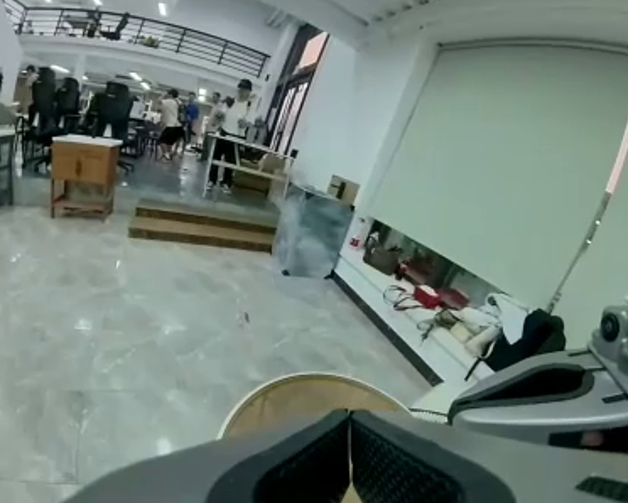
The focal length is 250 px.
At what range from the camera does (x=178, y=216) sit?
2.536 meters

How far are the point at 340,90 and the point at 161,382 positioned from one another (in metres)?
3.422

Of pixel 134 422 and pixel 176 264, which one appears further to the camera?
pixel 176 264

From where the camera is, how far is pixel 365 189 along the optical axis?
2360 mm

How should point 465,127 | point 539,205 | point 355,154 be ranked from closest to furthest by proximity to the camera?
point 539,205
point 465,127
point 355,154

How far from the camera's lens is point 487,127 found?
1.552 m

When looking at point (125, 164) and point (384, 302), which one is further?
point (125, 164)

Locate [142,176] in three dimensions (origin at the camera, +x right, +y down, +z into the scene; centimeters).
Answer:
(-227.4, -103.7, 311.3)

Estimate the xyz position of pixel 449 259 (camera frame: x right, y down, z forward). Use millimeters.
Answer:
(989, 38, 1710)

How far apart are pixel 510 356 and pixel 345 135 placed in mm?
2607

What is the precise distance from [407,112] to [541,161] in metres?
1.302

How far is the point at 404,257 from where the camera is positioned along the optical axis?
210.1 centimetres

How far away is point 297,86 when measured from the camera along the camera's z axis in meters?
5.285

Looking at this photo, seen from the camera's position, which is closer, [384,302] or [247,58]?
[384,302]

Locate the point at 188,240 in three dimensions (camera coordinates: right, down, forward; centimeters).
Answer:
(-120.4, -12.3, 237.1)

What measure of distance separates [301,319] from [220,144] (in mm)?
2582

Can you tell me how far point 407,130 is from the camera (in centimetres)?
219.8

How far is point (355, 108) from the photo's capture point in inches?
104.64

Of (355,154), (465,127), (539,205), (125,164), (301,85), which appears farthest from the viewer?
(301,85)

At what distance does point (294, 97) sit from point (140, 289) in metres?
5.317

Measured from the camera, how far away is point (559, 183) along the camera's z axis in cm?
111.7

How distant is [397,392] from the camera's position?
1.321m

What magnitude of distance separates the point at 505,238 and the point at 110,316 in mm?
2404
